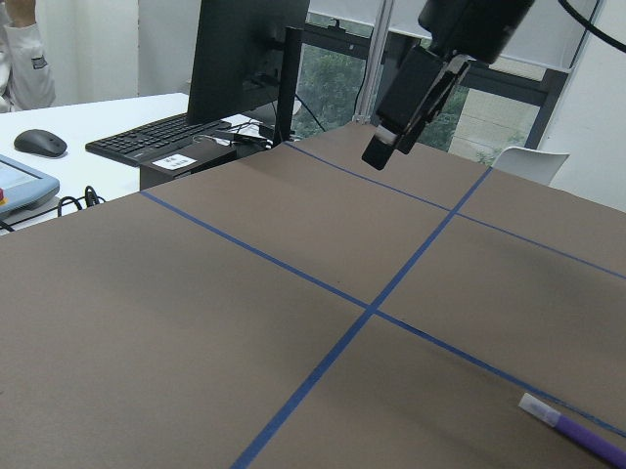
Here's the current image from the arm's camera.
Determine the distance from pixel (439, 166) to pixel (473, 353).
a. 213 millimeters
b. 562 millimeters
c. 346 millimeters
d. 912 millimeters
b
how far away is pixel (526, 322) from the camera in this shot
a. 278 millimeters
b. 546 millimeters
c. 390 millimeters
b
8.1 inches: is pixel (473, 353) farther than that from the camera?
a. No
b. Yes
b
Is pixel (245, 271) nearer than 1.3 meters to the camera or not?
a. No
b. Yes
b
